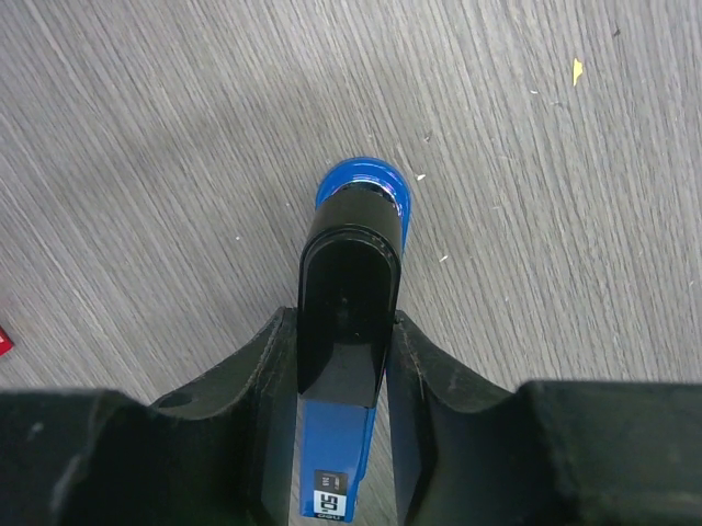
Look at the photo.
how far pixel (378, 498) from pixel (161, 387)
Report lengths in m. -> 0.170 m
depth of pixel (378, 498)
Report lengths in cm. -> 6.5 cm
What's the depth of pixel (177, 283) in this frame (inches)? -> 7.3 in
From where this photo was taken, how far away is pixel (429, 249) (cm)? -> 17.6 cm
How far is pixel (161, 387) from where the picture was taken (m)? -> 0.204 m
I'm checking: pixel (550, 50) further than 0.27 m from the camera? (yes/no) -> no
